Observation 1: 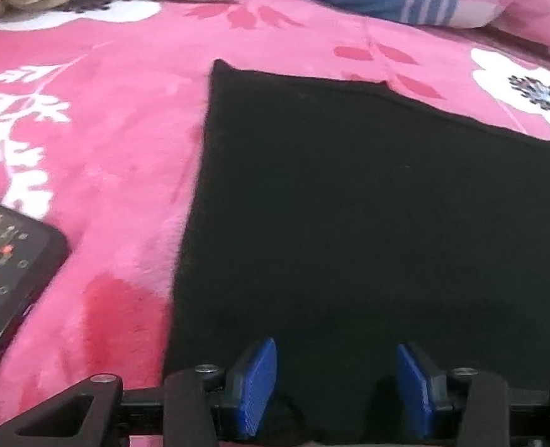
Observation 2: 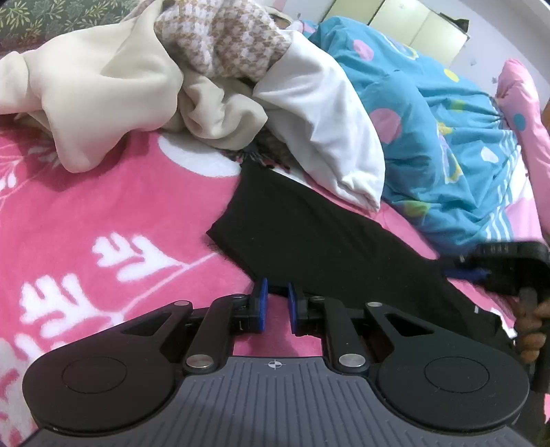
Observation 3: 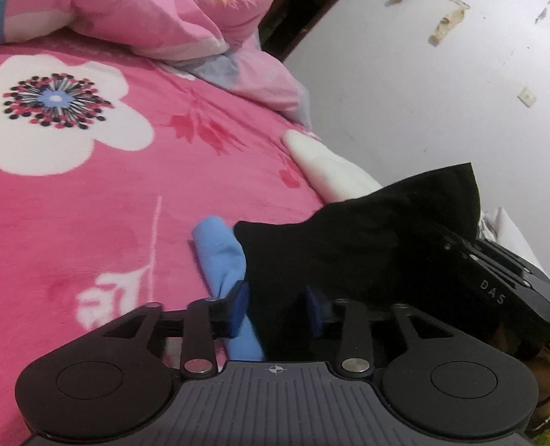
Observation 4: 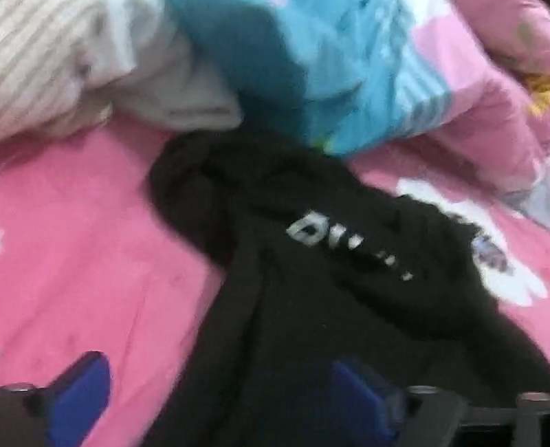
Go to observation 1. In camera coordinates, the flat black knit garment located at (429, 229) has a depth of 23.4 centimeters.
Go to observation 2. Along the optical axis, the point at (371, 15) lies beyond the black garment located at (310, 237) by 111.5 centimeters.
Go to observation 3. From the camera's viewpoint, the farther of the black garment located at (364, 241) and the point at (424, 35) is the point at (424, 35).
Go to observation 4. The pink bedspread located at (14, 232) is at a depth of 26.2 centimeters.
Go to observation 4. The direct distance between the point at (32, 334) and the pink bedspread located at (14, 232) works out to 7.7 centimeters.
